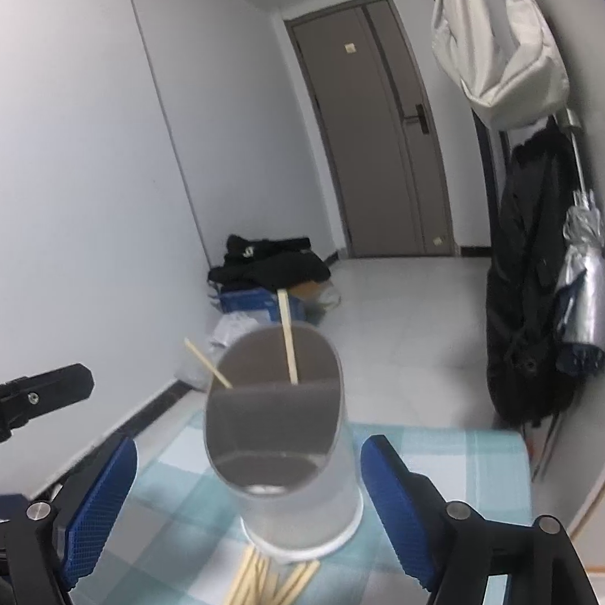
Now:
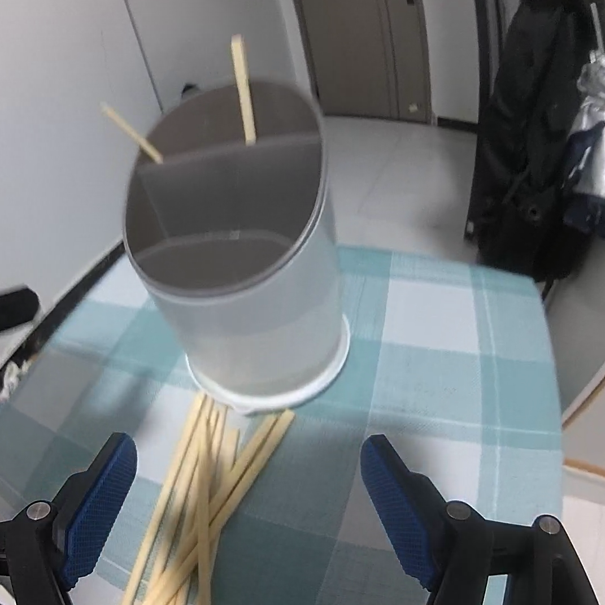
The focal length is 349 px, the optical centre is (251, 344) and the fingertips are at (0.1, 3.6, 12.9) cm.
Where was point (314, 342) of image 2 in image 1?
[336, 514]
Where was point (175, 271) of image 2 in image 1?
[242, 475]
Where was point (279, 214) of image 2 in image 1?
[313, 439]
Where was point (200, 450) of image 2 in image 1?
[250, 587]
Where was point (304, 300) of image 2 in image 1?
[327, 495]
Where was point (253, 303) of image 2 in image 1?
[293, 500]
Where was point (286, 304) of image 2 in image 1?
[315, 499]
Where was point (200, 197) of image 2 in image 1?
[258, 418]
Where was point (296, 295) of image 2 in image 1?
[322, 493]
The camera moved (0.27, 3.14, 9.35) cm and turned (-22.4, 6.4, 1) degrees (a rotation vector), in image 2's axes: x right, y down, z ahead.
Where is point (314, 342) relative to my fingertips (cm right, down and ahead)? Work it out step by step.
Match in image 1: (336, 514)
Lens distortion: too large to triangulate
Estimated depth ≈ 18.7 cm
Right of the camera = (x − centre x) × depth / focal length = (314 − 251) × 18.7 / 349 = 3.4 cm
Down from the camera = (y − centre y) × depth / focal length = (342 − 344) × 18.7 / 349 = -0.1 cm
From the fingertips = (right, down, depth) − fingertips = (3.4, -0.1, 18.7) − (0.1, 3.6, 12.9) = (3.3, -3.7, 5.8) cm
Between the fingers? no
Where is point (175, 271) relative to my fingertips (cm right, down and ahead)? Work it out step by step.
Match in image 1: (242, 475)
Lens distortion: too large to triangulate
Estimated depth ≈ 16.8 cm
Right of the camera = (x − centre x) × depth / focal length = (175 − 251) × 16.8 / 349 = -3.7 cm
Down from the camera = (y − centre y) × depth / focal length = (271 − 344) × 16.8 / 349 = -3.5 cm
From the fingertips = (right, down, depth) − fingertips = (-3.7, -3.5, 16.8) − (0.1, 3.6, 12.9) = (-3.8, -7.1, 3.9) cm
Between the fingers? no
